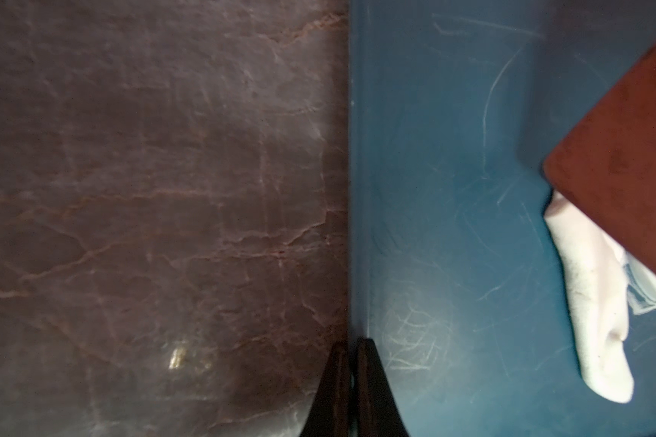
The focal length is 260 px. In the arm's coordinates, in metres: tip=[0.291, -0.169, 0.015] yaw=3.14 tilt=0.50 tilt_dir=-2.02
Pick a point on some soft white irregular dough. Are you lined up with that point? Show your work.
Soft white irregular dough: at (592, 256)
Spot straight below the gripper: (350, 344)
Gap right in the image ≈ 0.100 m
Gap up in the image ≈ 0.031 m
Image right, in the arm's axes = (cos(yaw), sin(yaw)) = (cos(3.14), sin(3.14)) = (-1.000, 0.002)
Image up, in the arm's axes = (-sin(yaw), cos(yaw)) = (-0.002, -1.000)
Move = gap right × image right + gap up × image up = 0.100 × (-1.000, 0.002) + 0.031 × (-0.002, -1.000) = (-0.100, -0.031) m
Goal = tip + move = (0.291, -0.169) + (-0.100, -0.031) = (0.191, -0.200) m
Length of the move = √((-0.100)² + (-0.031)²) = 0.105 m
Lined up (within 0.02 m)? 0.105 ≥ 0.02, so no
